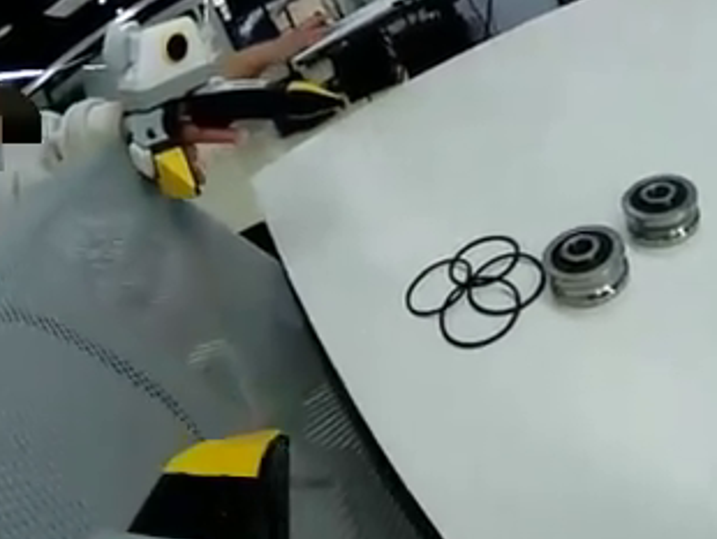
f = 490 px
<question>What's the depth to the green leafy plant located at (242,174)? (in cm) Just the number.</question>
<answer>Not in frame.</answer>
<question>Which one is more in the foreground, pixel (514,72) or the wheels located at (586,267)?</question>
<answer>wheels located at (586,267)</answer>
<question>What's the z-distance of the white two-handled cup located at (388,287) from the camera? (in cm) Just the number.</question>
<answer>Not in view.</answer>
